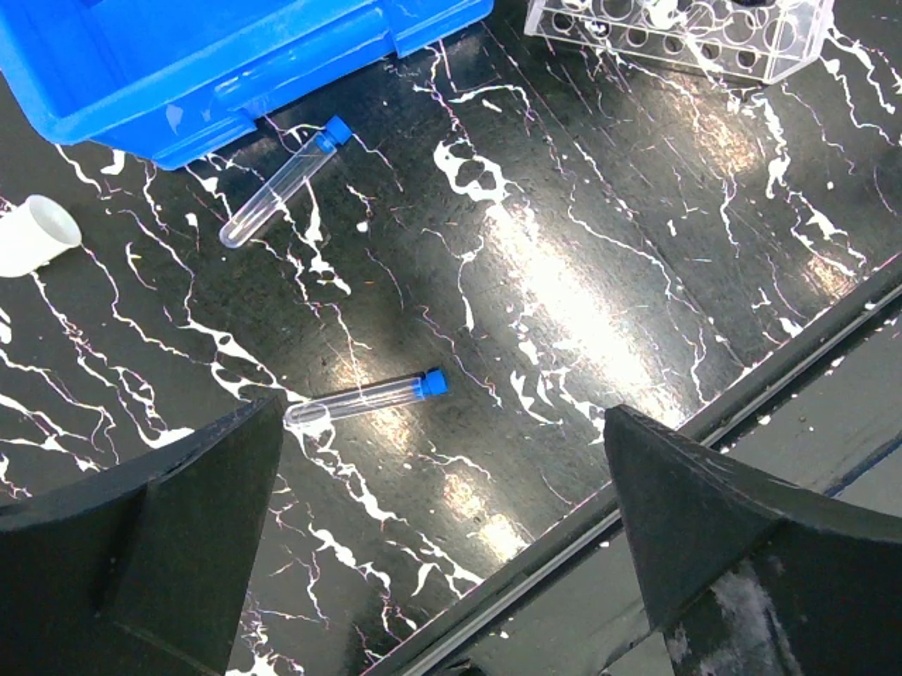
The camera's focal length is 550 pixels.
Query: Would a sideways shift to the camera's left take the gripper toward or away from the small white cylinder seen at (x=38, y=228)? Answer in JSON.
Result: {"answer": "toward"}
Query: If a hook dragged the blue bin seen at (x=161, y=80) horizontally until it lined up with the picture's centre, would it move left or right? Answer in JSON.
Result: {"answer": "right"}
